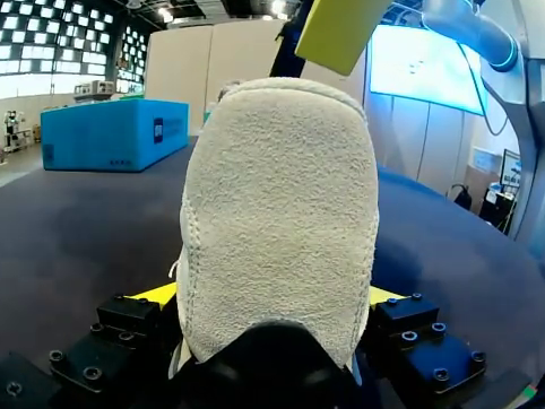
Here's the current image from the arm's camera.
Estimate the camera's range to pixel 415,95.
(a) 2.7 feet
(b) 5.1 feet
(b) 5.1 feet
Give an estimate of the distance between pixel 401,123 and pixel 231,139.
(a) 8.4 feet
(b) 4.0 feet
(a) 8.4 feet
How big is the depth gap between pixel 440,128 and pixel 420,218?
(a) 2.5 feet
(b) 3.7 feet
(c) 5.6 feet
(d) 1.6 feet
(c) 5.6 feet
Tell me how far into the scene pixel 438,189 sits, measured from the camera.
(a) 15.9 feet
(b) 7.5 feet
(b) 7.5 feet
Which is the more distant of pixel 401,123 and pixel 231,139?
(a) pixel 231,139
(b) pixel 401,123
(b) pixel 401,123
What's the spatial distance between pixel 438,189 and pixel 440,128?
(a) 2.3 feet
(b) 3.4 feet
(a) 2.3 feet
